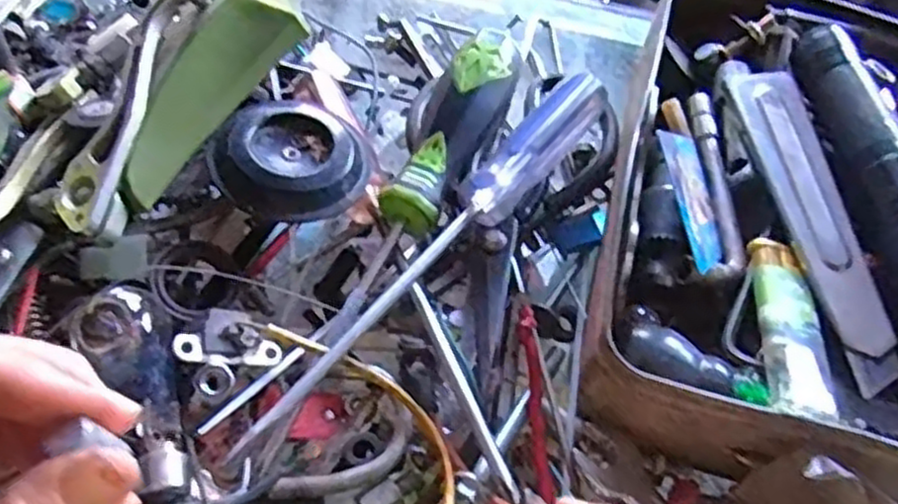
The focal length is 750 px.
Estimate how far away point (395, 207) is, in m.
0.303
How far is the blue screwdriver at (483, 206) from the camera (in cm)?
30.6
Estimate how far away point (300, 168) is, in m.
0.314
